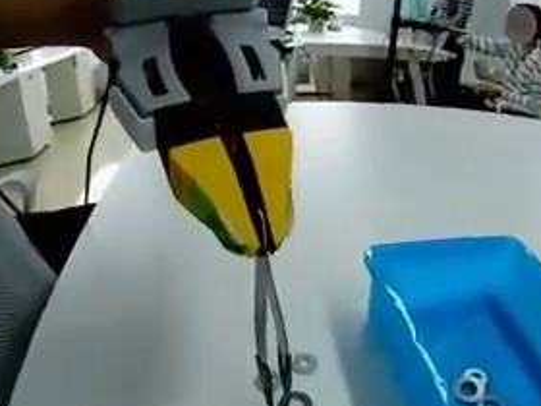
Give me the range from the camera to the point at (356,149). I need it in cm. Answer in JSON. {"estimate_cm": 56}
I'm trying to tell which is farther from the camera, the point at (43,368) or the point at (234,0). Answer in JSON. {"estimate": "point at (43,368)"}
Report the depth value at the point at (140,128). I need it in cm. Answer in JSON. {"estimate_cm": 16}
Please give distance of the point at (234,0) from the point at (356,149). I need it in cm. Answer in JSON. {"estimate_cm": 39}
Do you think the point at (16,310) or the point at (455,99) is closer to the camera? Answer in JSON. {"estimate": "point at (16,310)"}
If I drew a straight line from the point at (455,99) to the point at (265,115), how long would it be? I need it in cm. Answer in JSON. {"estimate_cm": 238}
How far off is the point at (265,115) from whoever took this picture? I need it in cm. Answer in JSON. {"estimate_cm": 17}
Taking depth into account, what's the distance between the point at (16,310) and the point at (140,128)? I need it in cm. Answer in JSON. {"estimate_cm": 22}
